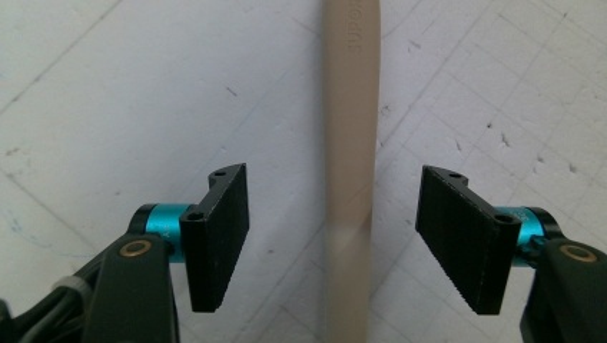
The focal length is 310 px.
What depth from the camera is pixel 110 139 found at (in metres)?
0.119

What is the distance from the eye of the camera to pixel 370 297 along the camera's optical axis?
4.50 inches

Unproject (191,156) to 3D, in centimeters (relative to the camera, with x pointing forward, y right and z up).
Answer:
(11.9, -4.3, 0.6)

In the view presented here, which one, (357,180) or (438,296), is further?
(438,296)

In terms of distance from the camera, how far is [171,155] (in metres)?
0.119

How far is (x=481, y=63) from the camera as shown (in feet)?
0.441

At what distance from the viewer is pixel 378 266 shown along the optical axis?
116 millimetres

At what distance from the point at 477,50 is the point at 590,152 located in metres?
0.064

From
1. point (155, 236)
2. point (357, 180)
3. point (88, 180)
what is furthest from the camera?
point (88, 180)

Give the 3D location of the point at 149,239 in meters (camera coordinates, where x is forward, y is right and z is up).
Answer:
(0.068, -0.034, -0.015)

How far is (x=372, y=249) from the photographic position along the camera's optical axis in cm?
11.8

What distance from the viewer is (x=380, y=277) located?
11.6 centimetres

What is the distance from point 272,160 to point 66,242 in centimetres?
8.0

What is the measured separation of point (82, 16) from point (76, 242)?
9.1cm

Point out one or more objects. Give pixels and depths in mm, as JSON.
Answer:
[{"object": "handle", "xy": [351, 143], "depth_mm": 99}]

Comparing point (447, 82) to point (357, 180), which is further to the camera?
point (447, 82)

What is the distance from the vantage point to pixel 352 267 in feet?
0.296

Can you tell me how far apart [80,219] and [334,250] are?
0.093 metres
